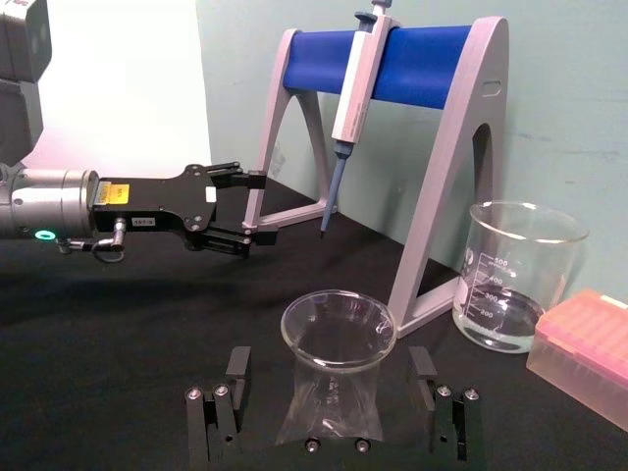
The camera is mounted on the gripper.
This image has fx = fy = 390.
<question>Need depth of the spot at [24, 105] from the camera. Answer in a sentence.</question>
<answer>The scene depth at the spot at [24, 105] is 0.238 m.</answer>
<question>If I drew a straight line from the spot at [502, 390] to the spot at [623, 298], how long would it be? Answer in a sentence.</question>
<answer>distance from the spot at [502, 390] to the spot at [623, 298] is roughly 0.146 m</answer>
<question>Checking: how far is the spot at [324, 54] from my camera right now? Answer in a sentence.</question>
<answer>Judging by eye, the spot at [324, 54] is 0.440 m from the camera.</answer>
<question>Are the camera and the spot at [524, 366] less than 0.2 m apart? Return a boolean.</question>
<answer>false</answer>
